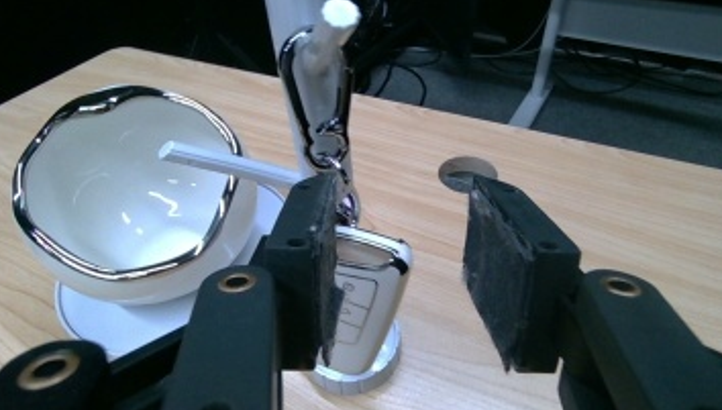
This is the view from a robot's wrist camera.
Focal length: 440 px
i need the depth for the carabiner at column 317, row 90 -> 130 mm
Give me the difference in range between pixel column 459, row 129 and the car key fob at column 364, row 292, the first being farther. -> 267 mm
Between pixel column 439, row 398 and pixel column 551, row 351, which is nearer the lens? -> pixel column 551, row 351
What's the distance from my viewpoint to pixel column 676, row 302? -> 274 mm
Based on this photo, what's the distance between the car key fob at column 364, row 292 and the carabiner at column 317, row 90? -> 72 mm
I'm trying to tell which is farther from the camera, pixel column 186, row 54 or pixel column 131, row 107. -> pixel column 186, row 54
